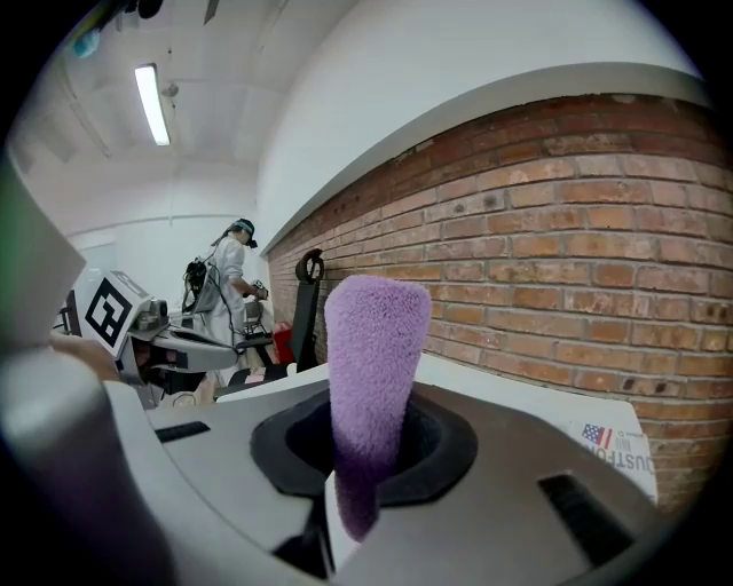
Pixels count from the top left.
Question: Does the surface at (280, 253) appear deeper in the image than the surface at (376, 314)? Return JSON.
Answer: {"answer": true}

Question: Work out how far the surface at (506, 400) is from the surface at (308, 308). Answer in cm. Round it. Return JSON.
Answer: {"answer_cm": 71}

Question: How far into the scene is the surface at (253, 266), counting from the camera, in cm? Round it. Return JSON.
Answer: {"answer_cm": 251}

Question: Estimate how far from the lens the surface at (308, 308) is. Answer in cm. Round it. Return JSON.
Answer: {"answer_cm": 69}

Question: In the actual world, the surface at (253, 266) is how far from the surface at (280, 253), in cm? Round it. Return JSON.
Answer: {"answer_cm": 101}

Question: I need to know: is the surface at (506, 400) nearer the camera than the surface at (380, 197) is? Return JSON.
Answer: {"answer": true}

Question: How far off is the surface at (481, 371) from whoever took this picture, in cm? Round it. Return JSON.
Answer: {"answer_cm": 41}

